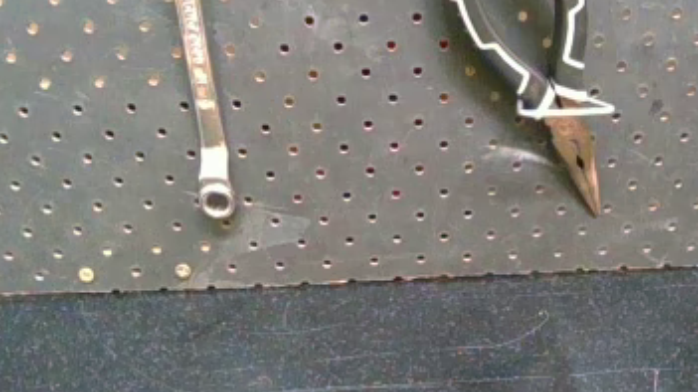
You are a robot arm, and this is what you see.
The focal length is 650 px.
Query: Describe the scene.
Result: A metal wrench and a pair of pliers with black and white handles are seen against a grey perforated board. Below the board is a dark, speckled surface with some light scratches.
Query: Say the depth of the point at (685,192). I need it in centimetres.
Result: 33.7
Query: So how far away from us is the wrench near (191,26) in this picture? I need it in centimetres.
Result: 30.6
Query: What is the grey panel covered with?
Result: Holes
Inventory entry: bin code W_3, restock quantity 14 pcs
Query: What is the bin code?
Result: The bin code is W_3.
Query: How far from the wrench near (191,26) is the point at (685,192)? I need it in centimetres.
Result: 26.9
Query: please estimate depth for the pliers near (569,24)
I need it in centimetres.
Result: 28.8
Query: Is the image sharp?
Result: No, the image looks a bit soft and grainy.
